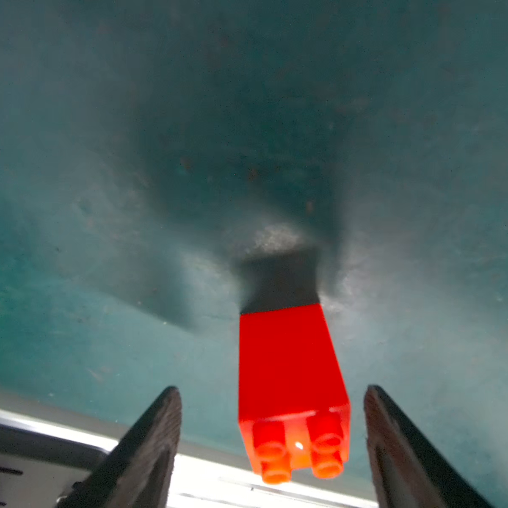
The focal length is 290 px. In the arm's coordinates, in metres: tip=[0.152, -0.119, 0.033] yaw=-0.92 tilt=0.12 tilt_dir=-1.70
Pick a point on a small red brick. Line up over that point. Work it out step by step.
Small red brick: at (291, 387)
Where the gripper would land: (272, 408)
Offset right in the image ≈ 0.006 m
Offset up in the image ≈ 0.014 m
Image right, in the arm's axes = (cos(yaw), sin(yaw)) = (cos(-0.92), sin(-0.92)) = (0.606, -0.796)
Image up, in the arm's axes = (-sin(yaw), cos(yaw)) = (0.796, 0.606)
Move = offset right · image right + offset up · image up = 0.006 · (0.606, -0.796) + 0.014 · (0.796, 0.606) = (0.015, 0.004) m
Goal = tip + move = (0.152, -0.119) + (0.015, 0.004) = (0.167, -0.115) m
Distance to move = √(0.015² + 0.004²) = 0.016 m
Lined up before the move (within 0.02 m)? 0.016 < 0.02, so yes
